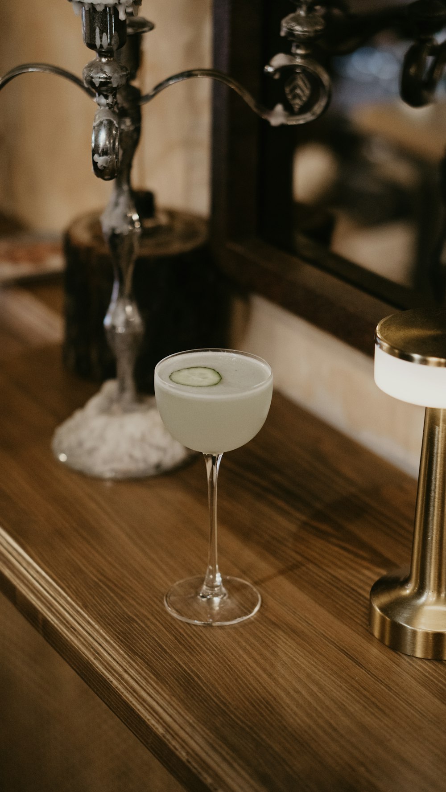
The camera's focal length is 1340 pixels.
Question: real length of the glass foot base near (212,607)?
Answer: About 0.063 metres

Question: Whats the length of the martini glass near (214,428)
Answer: About 0.174 metres

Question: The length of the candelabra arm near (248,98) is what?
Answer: About 0.127 metres

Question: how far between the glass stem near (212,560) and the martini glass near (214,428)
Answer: About 0.106 metres

